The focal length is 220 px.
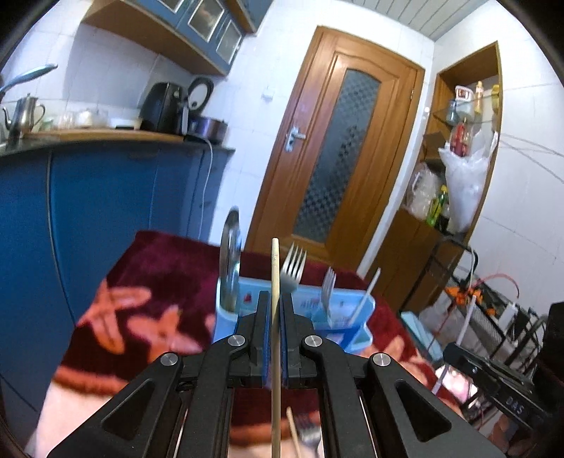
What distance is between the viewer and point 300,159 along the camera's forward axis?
4.444 feet

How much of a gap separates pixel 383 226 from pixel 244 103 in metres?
1.30

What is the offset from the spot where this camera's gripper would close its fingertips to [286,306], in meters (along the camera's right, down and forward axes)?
(0.005, -0.002, -0.024)

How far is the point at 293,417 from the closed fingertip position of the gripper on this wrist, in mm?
168

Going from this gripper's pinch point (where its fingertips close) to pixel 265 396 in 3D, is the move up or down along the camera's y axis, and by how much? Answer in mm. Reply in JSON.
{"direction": "down", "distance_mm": 142}

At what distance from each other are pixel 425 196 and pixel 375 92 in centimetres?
78.2

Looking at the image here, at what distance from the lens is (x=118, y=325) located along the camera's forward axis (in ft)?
0.70

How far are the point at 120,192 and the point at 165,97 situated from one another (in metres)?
0.58

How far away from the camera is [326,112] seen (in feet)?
4.00

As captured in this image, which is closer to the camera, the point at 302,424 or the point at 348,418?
the point at 348,418

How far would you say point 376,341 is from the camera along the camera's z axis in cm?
34.5

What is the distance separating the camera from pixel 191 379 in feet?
0.20

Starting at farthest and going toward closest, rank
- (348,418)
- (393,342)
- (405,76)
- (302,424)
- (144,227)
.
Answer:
(405,76), (144,227), (393,342), (302,424), (348,418)

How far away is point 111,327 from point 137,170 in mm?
589

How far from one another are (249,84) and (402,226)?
137.5cm

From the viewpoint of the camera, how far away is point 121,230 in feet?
2.05

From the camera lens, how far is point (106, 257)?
1.882 feet

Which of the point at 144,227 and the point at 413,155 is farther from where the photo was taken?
the point at 413,155

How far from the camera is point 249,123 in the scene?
1.33 m

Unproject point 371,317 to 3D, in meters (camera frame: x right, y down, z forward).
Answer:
(0.196, 0.159, 0.404)

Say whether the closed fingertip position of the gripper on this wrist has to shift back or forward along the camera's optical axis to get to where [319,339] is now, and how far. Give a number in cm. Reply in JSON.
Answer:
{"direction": "back", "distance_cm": 5.1}

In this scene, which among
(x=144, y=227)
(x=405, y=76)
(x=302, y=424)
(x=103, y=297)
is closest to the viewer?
(x=302, y=424)

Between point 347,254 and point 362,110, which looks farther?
point 347,254

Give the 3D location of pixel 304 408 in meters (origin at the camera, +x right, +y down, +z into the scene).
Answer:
(0.031, 0.194, 0.197)

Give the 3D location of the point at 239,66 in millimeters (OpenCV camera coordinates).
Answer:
(-267, -1252, 1168)

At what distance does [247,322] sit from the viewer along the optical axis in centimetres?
9.4

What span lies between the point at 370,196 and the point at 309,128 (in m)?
0.61
